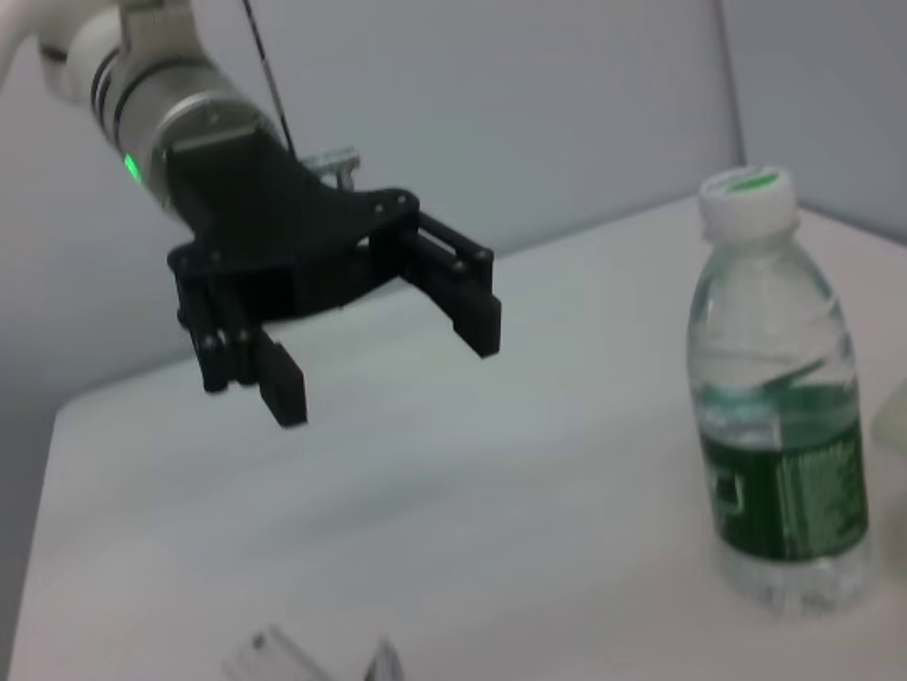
Q1. how long is the bottle
Tell me briefly.
A1. Taking its longest dimension, the bottle measures about 18.0 centimetres.

